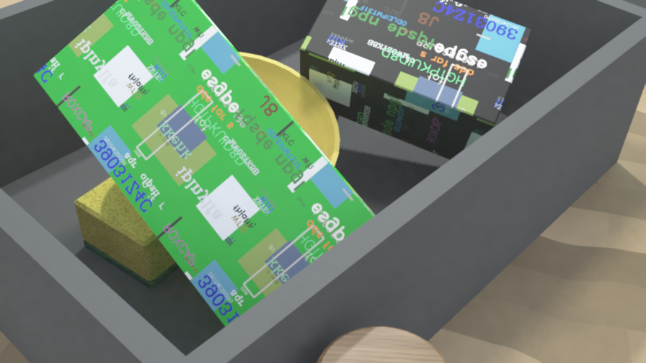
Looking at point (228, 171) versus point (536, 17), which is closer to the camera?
point (228, 171)

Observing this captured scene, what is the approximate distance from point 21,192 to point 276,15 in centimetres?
25.8

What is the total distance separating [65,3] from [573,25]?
0.342 meters

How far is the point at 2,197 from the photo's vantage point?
0.337m

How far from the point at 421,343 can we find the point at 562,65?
31.0cm

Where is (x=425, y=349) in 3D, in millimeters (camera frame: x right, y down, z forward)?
(42, 69, 309)

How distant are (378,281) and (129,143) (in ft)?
0.479

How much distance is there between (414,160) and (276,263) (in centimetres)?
21.7

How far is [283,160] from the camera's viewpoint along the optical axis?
37.1cm

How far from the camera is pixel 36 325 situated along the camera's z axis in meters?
0.362

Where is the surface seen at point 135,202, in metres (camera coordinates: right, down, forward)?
(-0.095, 0.011, 0.381)

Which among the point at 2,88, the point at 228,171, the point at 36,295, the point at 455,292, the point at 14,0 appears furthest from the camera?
the point at 14,0

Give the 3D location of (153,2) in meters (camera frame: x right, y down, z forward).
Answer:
(-0.088, -0.093, 0.392)

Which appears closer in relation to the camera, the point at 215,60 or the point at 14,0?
the point at 215,60

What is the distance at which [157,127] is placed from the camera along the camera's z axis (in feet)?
1.259

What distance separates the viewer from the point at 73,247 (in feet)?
1.566

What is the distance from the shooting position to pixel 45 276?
0.310 m

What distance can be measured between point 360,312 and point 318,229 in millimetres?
47

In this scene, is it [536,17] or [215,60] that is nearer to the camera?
[215,60]

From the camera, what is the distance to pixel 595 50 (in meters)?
0.523

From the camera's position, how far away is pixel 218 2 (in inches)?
23.15

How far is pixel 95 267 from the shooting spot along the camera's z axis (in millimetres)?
465

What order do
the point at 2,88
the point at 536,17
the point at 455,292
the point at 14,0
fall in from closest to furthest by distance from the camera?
1. the point at 455,292
2. the point at 2,88
3. the point at 536,17
4. the point at 14,0
